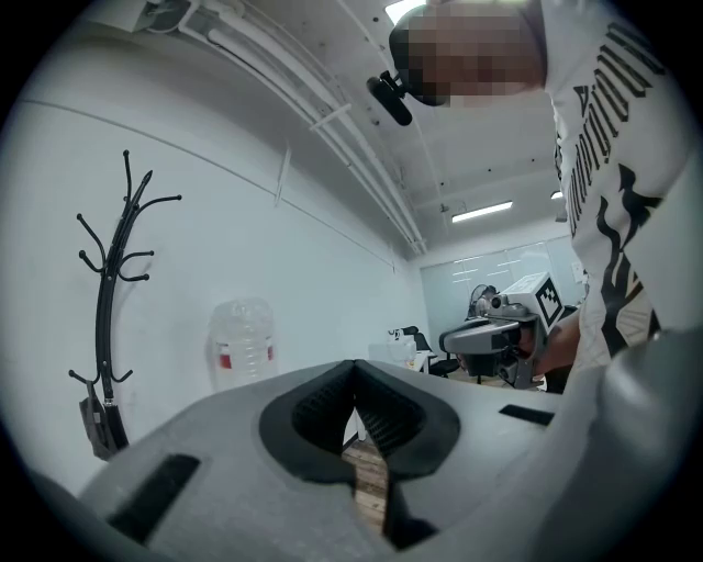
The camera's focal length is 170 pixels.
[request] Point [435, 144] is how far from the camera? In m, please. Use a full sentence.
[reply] Point [435, 144] sits 1.830 metres from the camera.
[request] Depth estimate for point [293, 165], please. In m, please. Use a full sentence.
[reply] The range from the camera to point [293, 165] is 1.301 metres.
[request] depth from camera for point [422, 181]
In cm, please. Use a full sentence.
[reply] Point [422, 181] appears at a camera distance of 255.7 centimetres.
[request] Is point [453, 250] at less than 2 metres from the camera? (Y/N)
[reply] N
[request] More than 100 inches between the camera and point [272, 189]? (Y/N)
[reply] N
